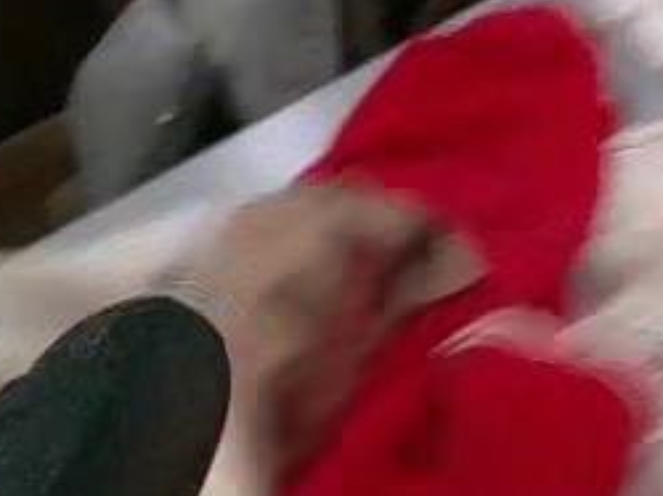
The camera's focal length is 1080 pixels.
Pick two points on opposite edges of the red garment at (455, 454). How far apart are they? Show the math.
Actual size ≈ 4.8 cm
Opposite edges: (326, 444), (625, 468)
Size in pixels = √((625 - 326)² + (468 - 444)²) = 300 px
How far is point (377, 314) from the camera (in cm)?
19.8
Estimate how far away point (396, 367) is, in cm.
18.6
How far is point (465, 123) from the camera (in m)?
0.380
